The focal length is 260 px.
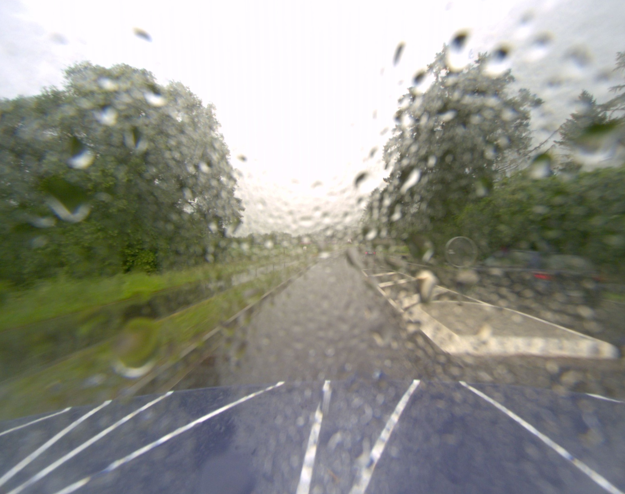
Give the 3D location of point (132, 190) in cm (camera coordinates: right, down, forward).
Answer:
(-1512, -478, 2331)

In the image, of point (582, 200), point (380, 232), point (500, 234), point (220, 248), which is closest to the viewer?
point (582, 200)

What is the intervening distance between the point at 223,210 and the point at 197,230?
643cm

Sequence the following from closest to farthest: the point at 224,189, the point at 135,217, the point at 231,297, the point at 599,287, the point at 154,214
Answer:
the point at 599,287, the point at 231,297, the point at 135,217, the point at 154,214, the point at 224,189

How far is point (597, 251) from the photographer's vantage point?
9.48m

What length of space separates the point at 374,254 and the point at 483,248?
13832 mm

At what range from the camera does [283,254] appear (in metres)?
36.4

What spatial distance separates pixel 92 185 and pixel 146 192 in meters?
3.48

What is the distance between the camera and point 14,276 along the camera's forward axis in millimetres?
19713

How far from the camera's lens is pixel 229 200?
27.7 meters

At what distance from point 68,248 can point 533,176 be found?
30786 mm

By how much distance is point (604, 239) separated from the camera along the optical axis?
360 inches

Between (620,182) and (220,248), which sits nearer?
(620,182)

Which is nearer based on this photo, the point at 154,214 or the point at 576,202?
the point at 576,202

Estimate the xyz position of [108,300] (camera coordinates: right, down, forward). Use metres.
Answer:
(-6.16, 1.62, 8.38)

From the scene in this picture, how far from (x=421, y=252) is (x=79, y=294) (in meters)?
30.0

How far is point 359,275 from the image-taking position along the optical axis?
1443 centimetres

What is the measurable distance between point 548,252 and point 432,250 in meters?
15.1

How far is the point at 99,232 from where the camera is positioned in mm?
19209

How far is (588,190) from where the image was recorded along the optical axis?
370 inches

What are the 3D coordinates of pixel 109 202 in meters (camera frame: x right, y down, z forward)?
(-13.92, -3.02, 19.11)

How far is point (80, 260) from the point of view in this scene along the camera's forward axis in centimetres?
1850

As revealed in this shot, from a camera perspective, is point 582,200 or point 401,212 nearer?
point 582,200
